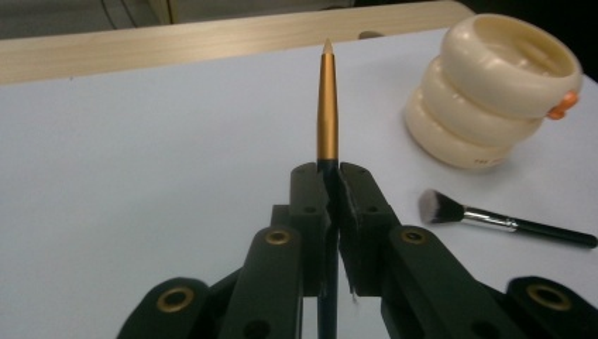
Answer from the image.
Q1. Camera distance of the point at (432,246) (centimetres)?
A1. Approx. 6.6cm.

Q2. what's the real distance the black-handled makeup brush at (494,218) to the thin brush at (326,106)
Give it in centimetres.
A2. Approx. 21.6cm.

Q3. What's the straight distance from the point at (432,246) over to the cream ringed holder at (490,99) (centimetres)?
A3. Approx. 19.6cm.

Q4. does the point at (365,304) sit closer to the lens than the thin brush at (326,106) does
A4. No.

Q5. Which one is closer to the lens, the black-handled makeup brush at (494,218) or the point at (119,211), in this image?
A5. The point at (119,211).

